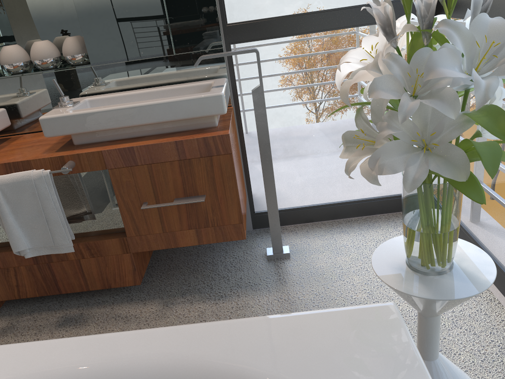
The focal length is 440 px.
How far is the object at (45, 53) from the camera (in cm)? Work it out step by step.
Edge pixels: (30, 55), (60, 55)
Actual size ≈ 14.9 cm
Size in pixels = 60 − 30 = 30 px
Depth = focal length × actual size / size in pixels = 440 × 14.9 / 30 = 218.5 cm
